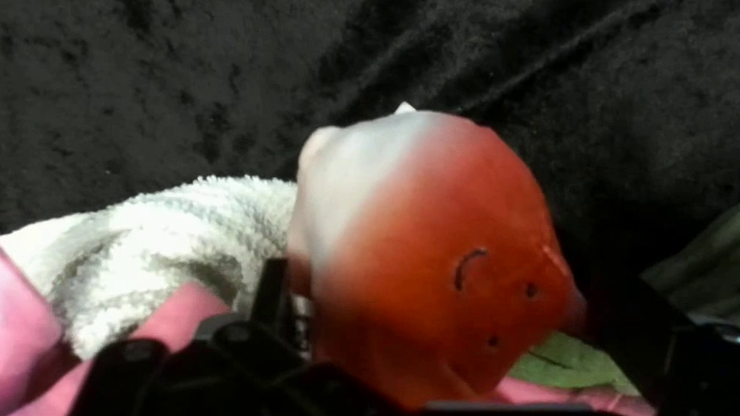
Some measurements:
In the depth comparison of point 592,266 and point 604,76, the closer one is point 592,266.
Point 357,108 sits one hundred ninety-four millimetres from the camera.
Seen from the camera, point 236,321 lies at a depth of one hundred eighteen millimetres.
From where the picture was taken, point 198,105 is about one hundred eighty-nine millimetres away.
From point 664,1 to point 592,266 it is ninety-four millimetres.
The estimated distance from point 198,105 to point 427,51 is eighty millimetres.
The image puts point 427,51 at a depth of one hundred eighty-nine millimetres.
